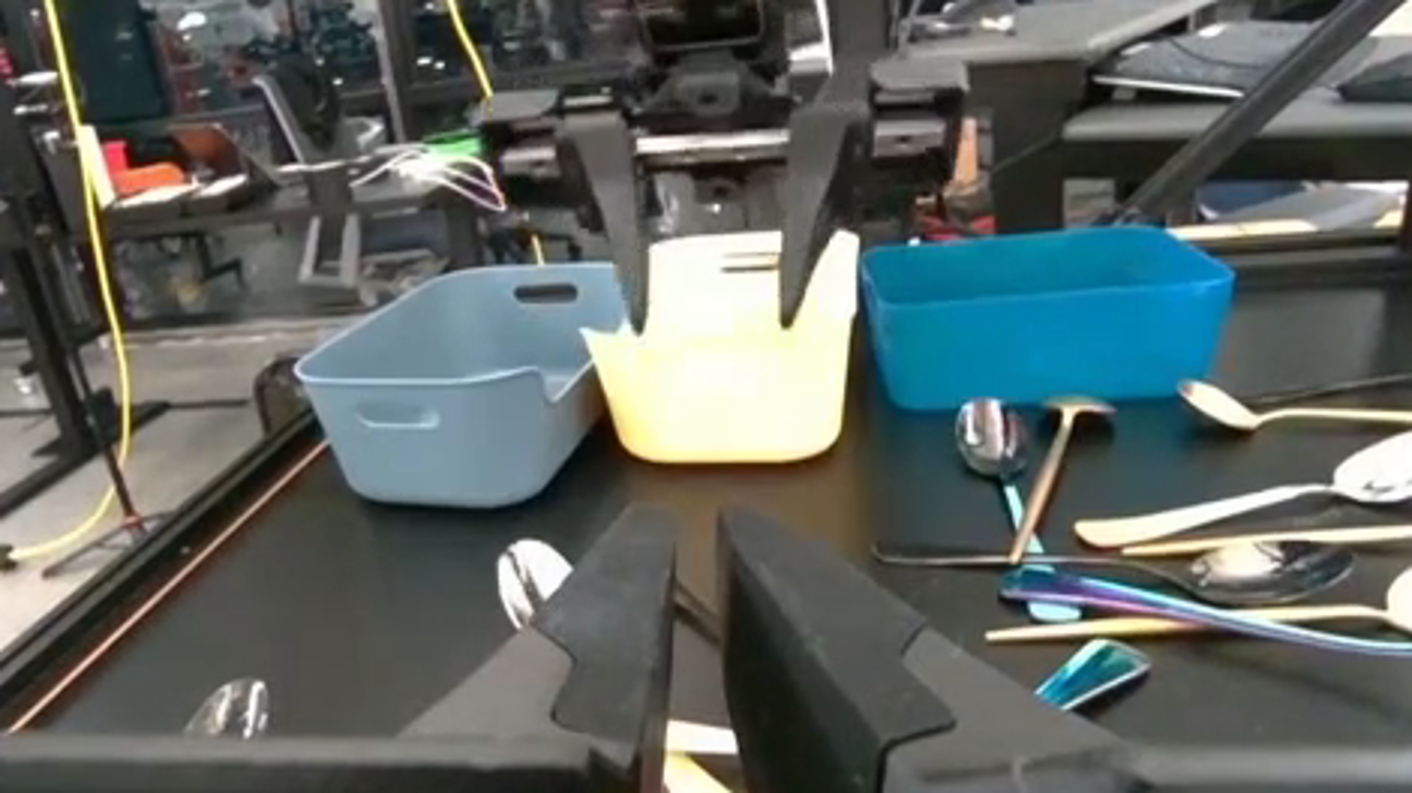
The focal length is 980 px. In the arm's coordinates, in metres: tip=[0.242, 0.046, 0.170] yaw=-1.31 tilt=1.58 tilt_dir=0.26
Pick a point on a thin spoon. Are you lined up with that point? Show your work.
Thin spoon: at (1407, 464)
Where the gripper would land if it went straight down: below the image
Error right in the image ≈ 0.316 m
Error up in the image ≈ 0.278 m
Image right, in the arm's axes = (cos(yaw), sin(yaw)) = (cos(-1.31), sin(-1.31)) = (0.258, -0.966)
Image up, in the arm's axes = (-sin(yaw), cos(yaw)) = (0.966, 0.258)
Move = error right × image right + error up × image up = 0.316 × (0.258, -0.966) + 0.278 × (0.966, 0.258) = (0.350, -0.234) m
New position = tip + move = (0.242, 0.046) + (0.350, -0.234) = (0.592, -0.188) m
Distance to move = √(0.350² + (-0.234)²) = 0.421 m
Lined up (within 0.02 m)? 0.421 ≥ 0.02, so no
